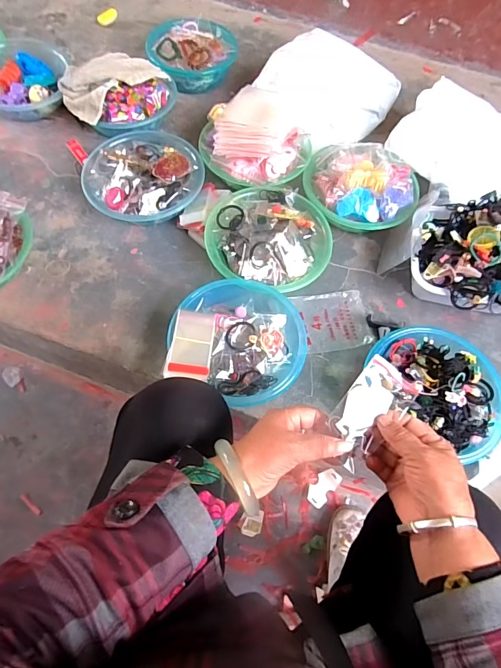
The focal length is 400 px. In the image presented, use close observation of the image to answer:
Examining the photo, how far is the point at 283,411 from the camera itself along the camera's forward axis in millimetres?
398

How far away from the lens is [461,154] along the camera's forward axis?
91.2 cm

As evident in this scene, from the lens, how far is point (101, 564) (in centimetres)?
29.7

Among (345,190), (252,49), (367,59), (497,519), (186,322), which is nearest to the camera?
(497,519)

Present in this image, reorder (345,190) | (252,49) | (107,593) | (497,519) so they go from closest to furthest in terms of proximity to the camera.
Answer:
1. (107,593)
2. (497,519)
3. (345,190)
4. (252,49)

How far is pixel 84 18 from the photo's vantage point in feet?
3.77

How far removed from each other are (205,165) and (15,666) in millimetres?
804

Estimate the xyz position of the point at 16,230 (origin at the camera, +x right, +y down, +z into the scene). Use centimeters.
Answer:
(-41.5, -18.4, 70.9)

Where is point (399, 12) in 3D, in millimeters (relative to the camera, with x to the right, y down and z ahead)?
(419, -900, 1117)

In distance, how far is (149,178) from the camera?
78.3cm

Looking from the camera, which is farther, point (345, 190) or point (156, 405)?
point (345, 190)

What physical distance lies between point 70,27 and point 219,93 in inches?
19.41

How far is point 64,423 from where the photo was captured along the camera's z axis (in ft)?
2.71

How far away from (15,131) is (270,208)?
639mm

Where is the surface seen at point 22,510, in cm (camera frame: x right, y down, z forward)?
(-44.7, 34.7, 78.1)

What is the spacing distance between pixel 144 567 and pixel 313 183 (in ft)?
2.46

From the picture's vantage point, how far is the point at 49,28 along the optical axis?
112.4 centimetres

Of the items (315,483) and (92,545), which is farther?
(315,483)

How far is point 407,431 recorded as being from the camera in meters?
0.38

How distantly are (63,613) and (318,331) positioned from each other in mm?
580

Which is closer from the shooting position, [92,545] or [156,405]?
[92,545]

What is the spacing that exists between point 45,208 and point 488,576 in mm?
919

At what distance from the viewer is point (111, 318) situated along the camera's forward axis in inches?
28.95
